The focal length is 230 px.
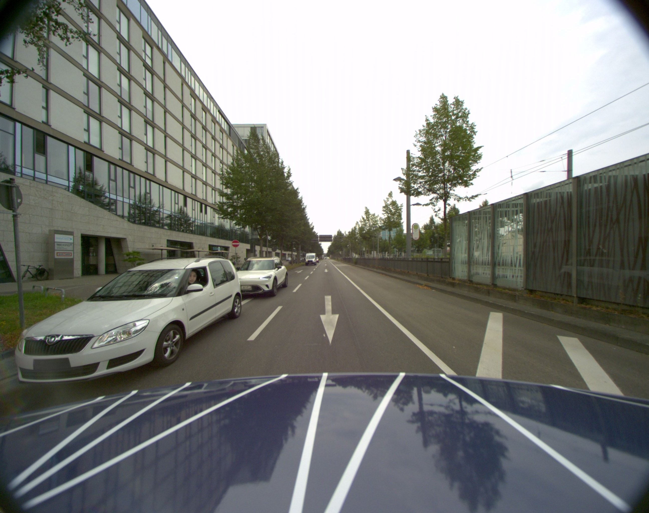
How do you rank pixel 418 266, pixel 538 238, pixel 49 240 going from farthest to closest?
pixel 49 240 > pixel 418 266 > pixel 538 238

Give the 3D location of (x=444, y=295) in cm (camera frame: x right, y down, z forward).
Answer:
(460, 140, 882)

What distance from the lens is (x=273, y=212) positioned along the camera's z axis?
62.0ft

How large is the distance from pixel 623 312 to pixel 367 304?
213 inches

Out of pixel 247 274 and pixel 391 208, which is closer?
pixel 247 274

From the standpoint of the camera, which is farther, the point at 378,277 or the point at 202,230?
the point at 202,230

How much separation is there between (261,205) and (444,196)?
1258 cm

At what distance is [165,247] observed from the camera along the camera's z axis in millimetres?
24723

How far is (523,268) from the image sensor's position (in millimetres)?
6265

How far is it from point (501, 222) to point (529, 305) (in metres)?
2.61

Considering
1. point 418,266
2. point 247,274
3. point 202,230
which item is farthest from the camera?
point 202,230

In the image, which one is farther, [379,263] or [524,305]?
[379,263]

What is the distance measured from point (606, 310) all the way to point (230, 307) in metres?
7.86

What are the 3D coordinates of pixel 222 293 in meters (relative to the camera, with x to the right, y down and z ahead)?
(-2.38, 0.79, 5.28)

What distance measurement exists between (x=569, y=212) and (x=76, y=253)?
27.2 m

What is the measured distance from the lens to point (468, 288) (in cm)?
825

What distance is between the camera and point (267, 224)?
739 inches

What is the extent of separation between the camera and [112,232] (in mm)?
20139

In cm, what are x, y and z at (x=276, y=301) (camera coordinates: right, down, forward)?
(-191, 165, 887)

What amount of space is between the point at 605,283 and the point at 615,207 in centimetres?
144

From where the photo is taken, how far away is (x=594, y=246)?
15.1 ft

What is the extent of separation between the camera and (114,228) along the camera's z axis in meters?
20.4

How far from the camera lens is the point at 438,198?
36.7 feet
